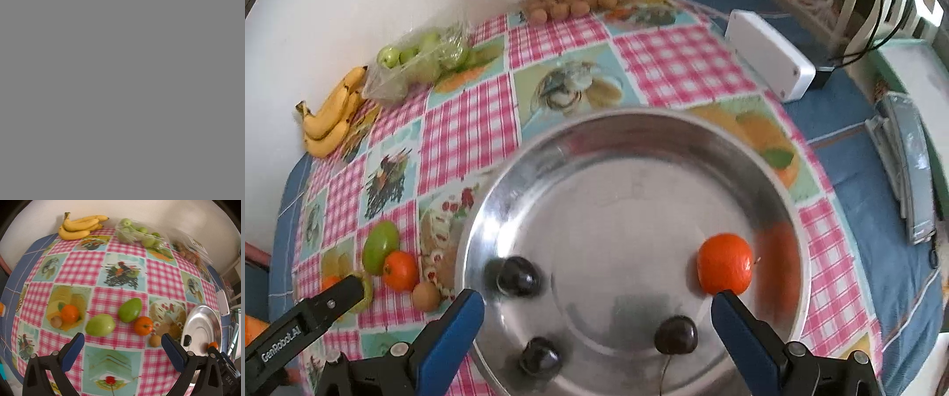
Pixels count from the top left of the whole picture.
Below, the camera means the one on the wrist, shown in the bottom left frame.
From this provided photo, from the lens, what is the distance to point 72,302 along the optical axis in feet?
0.609

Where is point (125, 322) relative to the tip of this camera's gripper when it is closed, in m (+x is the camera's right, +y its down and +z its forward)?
(0.007, -0.006, 0.033)

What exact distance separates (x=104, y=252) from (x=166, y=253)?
231mm

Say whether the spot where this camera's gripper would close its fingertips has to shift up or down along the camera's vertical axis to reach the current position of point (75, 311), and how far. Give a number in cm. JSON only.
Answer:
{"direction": "up", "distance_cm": 2.5}

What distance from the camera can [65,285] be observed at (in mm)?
196

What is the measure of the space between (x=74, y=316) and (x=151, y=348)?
0.543 feet

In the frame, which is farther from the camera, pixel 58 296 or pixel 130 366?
pixel 58 296

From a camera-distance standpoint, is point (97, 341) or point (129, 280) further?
point (129, 280)

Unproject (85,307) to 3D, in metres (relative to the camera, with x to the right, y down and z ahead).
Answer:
(-0.077, 0.002, 0.186)

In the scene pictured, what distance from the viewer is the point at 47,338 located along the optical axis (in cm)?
15.0

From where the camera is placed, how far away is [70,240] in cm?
26.4

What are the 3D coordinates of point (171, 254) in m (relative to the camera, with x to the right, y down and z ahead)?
(0.197, -0.207, 0.287)

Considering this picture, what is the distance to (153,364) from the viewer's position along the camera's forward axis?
0.522 ft

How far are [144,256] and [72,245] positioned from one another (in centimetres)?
25.8

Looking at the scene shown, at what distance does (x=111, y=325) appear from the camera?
15.2 cm

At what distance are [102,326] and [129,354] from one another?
0.079 metres

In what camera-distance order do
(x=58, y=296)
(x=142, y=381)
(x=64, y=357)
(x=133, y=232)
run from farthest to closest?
(x=133, y=232) → (x=58, y=296) → (x=142, y=381) → (x=64, y=357)

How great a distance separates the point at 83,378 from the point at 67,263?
299 millimetres

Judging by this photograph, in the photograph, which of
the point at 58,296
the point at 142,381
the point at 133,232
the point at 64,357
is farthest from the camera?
the point at 133,232

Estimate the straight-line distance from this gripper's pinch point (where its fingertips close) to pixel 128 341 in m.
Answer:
0.056

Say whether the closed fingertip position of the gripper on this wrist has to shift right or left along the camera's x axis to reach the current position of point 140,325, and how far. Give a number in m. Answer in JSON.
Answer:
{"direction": "right", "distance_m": 0.033}

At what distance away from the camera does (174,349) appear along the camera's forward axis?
0.073m

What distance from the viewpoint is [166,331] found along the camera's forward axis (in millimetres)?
186

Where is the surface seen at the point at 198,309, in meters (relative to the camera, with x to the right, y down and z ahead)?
(0.201, 0.008, 0.183)

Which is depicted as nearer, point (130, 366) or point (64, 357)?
point (64, 357)

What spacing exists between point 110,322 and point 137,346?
0.074 m

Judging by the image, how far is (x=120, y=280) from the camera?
0.216 m
